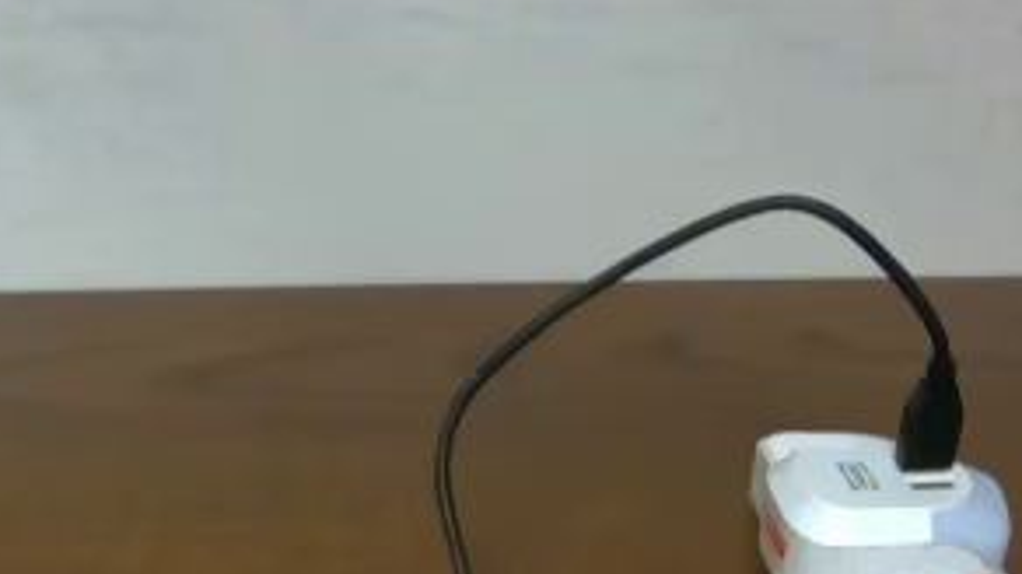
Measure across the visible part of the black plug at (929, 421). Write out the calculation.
Physical size ≈ 3.2 cm
Edges: (929, 365), (929, 470)
Size in pixels = 470 - 365 = 105 px
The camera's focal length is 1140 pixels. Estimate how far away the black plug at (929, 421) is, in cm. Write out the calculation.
Depth = focal length * physical size / size in pixels = 1140 * 3.2 / 105 = 34.7 cm
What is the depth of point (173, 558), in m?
0.406
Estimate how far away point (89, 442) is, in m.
0.477
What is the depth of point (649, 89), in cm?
55.9
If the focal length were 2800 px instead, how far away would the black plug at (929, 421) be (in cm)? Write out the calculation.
Depth = focal length * physical size / size in pixels = 2800 * 3.2 / 105 = 85.3 cm
